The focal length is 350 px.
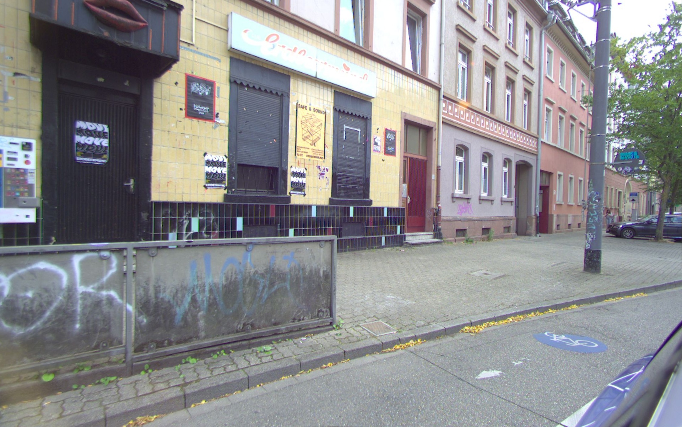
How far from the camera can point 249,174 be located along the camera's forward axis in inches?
289

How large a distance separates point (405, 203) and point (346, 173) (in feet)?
9.53

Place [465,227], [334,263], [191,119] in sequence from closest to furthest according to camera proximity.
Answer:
[191,119] < [334,263] < [465,227]

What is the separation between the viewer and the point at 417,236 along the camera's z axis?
11.0m

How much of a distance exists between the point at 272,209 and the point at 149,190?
7.72 ft

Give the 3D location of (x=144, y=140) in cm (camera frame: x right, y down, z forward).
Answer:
(-313, -108, 575)

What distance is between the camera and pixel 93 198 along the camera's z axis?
5469 mm

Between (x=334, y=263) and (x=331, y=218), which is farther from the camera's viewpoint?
(x=331, y=218)

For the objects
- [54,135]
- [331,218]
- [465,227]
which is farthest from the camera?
[465,227]

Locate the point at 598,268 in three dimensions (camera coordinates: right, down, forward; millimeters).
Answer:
(6266, 1360, 8437)

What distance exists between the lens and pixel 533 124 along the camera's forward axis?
17.9m

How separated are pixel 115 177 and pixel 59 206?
0.84 metres

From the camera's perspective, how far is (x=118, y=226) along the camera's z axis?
225 inches

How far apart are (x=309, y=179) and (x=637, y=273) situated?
7.89m

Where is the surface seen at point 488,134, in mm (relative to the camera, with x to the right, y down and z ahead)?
(6202, -2931, 14332)

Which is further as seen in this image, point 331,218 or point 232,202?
point 331,218

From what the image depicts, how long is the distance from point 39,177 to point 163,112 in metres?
1.97

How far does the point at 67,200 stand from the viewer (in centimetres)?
522

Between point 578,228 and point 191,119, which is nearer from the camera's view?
point 191,119

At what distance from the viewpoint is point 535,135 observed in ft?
59.7

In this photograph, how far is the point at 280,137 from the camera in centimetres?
761

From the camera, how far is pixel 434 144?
11736 mm

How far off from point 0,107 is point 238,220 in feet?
12.0
